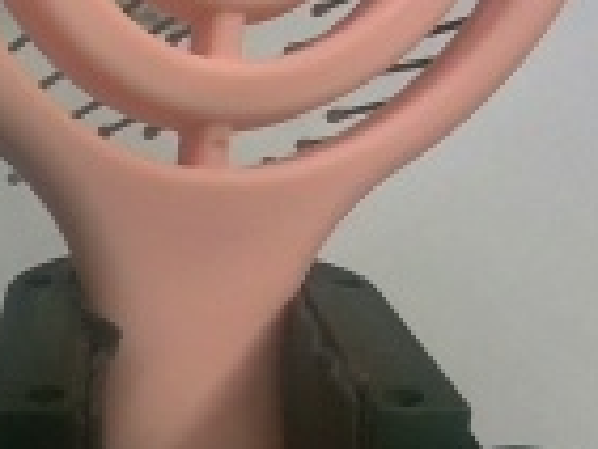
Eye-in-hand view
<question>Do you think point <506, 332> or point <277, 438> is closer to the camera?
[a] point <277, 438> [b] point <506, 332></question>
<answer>[a]</answer>
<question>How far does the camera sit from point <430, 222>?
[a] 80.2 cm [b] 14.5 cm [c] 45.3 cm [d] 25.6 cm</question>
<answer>[d]</answer>
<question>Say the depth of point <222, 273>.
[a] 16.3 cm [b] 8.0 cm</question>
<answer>[b]</answer>
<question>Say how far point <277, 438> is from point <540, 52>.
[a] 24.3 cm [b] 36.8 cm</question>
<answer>[a]</answer>
